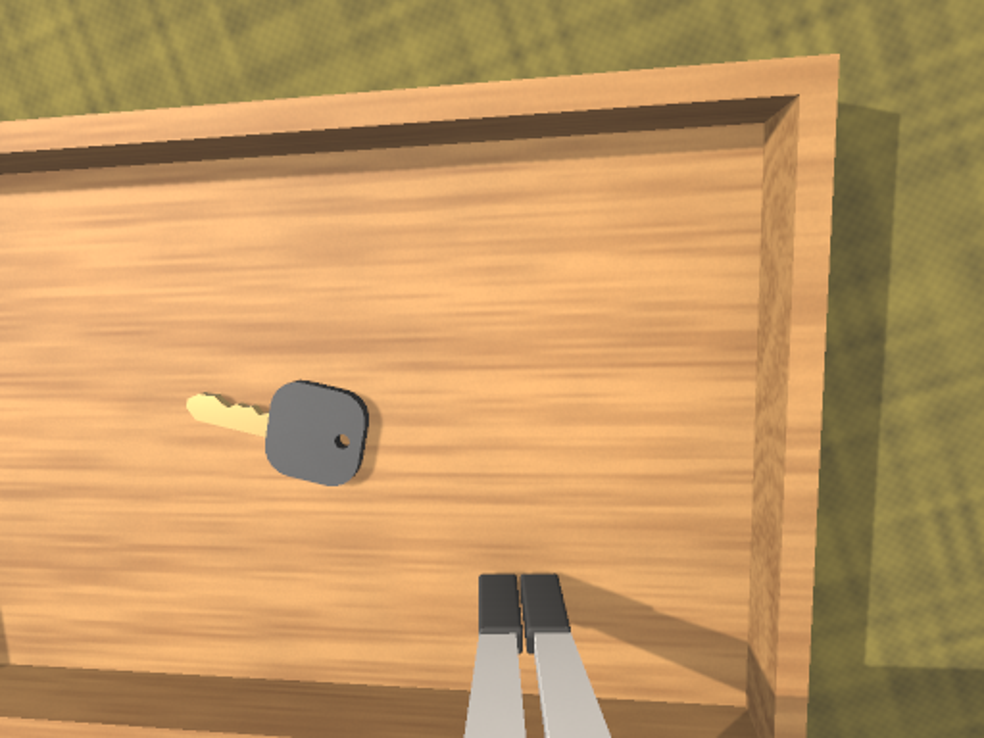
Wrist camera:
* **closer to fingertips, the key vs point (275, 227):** key
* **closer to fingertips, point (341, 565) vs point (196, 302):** point (341, 565)
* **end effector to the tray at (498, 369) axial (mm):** 6
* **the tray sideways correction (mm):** left: 5
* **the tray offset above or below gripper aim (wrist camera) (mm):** up: 56
